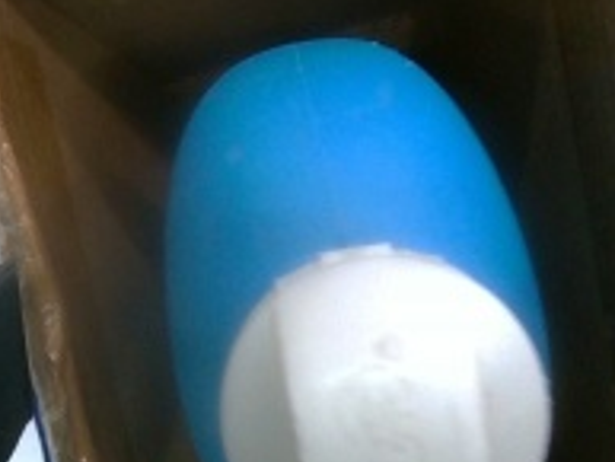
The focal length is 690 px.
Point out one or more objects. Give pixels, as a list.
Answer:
- white cap [348,250]

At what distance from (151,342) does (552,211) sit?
3.39 inches

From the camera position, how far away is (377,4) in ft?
0.69

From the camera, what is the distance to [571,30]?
118 millimetres

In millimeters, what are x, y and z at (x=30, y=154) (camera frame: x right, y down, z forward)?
(-44, -12, 108)

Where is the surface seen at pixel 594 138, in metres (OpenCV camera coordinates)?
(0.047, -0.015, 0.117)

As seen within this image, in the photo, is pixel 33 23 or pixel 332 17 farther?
pixel 332 17

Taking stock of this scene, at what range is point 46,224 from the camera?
0.353 ft

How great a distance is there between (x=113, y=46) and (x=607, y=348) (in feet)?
0.42

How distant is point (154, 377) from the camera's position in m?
0.14

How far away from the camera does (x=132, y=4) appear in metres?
0.15

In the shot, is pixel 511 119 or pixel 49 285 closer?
pixel 49 285

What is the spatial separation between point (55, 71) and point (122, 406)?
0.06 metres

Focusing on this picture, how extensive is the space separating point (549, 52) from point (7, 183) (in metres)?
0.10

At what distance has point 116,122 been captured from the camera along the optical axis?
16.3 cm

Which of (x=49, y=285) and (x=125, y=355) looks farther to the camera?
(x=125, y=355)

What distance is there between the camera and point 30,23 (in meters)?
0.12

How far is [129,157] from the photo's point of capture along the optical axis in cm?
16.5
